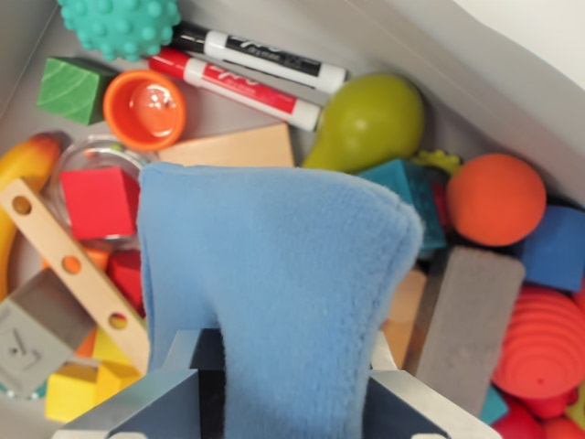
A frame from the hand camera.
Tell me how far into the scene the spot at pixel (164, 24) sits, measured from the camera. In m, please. ~0.280 m
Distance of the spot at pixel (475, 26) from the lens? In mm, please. ~212 mm
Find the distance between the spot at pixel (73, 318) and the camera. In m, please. ~0.325 m
